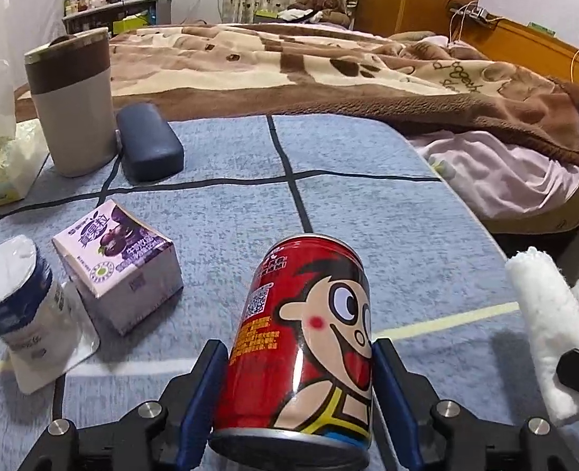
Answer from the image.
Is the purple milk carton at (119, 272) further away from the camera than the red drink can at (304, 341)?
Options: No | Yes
Yes
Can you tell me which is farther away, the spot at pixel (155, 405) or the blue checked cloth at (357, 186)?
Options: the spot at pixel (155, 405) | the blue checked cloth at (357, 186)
the blue checked cloth at (357, 186)
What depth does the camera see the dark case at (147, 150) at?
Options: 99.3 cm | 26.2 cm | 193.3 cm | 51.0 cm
26.2 cm
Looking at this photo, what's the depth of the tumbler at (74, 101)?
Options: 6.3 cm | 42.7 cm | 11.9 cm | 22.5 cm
22.5 cm
